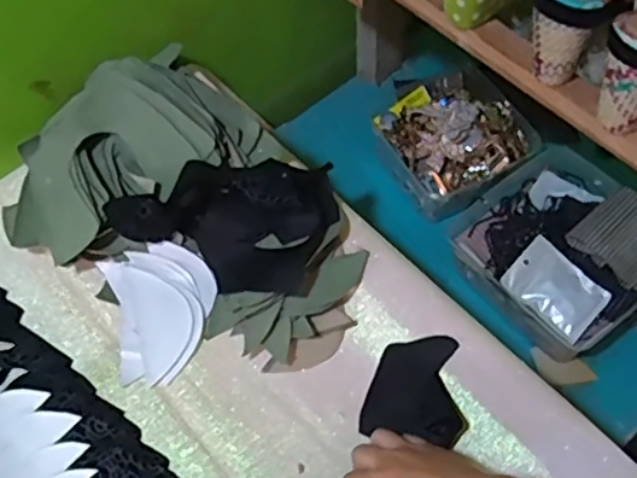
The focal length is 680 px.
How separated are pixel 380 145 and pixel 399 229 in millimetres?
120

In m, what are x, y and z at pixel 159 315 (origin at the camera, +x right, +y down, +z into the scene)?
(-0.143, 0.072, 0.622)

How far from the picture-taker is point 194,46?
81.7 centimetres

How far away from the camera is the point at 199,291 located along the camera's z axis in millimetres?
632

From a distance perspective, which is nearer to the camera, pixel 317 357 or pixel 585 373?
pixel 317 357

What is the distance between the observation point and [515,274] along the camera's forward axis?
692 millimetres

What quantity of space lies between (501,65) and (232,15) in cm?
34.9

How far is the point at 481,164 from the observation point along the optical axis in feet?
2.551

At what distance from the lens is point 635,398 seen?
2.289ft

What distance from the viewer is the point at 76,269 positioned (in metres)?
0.659

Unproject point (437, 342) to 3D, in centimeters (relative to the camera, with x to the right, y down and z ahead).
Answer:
(10.5, 9.2, 58.7)

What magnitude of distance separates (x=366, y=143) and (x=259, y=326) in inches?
14.49

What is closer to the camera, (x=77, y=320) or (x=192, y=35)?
(x=77, y=320)

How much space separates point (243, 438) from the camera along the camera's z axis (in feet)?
1.866

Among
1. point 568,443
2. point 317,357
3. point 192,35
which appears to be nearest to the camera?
point 568,443

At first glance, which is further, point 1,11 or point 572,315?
point 572,315

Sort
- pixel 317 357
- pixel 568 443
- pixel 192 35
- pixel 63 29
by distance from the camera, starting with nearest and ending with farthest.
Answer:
pixel 568 443 → pixel 317 357 → pixel 63 29 → pixel 192 35

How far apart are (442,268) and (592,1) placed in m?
0.352

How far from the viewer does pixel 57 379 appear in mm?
598

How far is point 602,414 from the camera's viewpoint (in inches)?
26.72

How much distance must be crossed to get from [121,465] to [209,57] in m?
0.489

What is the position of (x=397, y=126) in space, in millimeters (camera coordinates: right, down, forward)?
(95, -131, 816)

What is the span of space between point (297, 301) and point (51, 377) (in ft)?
0.737
